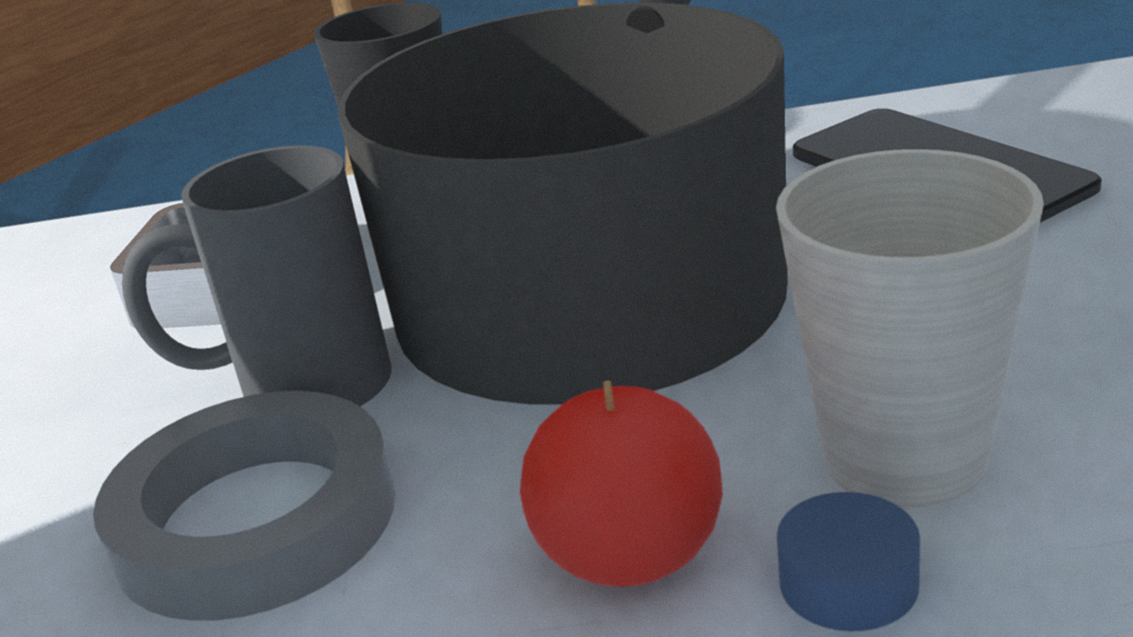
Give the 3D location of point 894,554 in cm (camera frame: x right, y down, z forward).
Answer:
(10.5, 7.6, 40.0)

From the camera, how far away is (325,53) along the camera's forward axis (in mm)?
662

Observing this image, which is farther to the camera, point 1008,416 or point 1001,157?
point 1001,157

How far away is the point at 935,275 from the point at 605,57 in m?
0.308

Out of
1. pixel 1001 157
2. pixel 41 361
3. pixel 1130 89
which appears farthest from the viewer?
pixel 1130 89

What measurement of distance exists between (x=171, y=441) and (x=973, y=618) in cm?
31.3

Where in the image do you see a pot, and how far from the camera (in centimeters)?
(579, 228), 49.0 centimeters

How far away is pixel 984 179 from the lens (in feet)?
1.448

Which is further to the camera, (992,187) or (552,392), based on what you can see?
(552,392)

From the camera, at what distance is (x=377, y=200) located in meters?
0.530

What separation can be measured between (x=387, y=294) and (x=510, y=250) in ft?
0.332

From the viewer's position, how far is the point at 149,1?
3.471 metres

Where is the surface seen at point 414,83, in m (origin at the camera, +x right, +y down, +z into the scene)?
(-0.076, -0.118, 0.626)

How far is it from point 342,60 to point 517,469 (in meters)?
0.268

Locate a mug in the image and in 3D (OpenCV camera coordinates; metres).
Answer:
[274,276], at (-0.120, -0.017, 0.513)

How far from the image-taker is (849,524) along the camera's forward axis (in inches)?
16.36

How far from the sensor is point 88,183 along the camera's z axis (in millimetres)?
3150

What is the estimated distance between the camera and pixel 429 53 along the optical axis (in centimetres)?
62.9

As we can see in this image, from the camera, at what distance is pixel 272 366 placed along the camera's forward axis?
535mm
